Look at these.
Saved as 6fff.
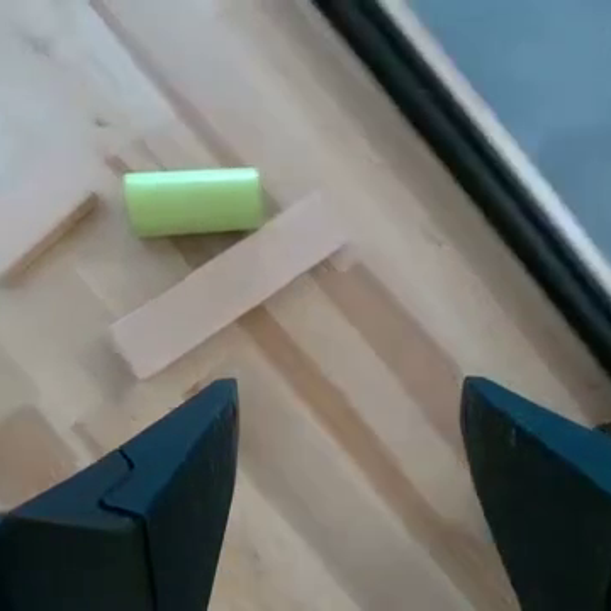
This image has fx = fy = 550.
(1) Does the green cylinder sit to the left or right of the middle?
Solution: left
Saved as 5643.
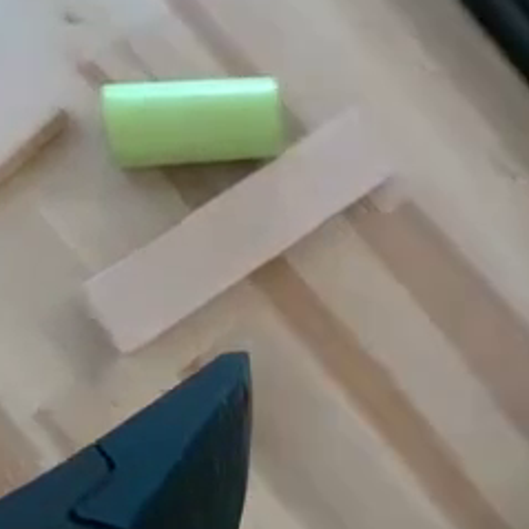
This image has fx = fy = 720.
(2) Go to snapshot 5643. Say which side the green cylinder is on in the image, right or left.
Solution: left
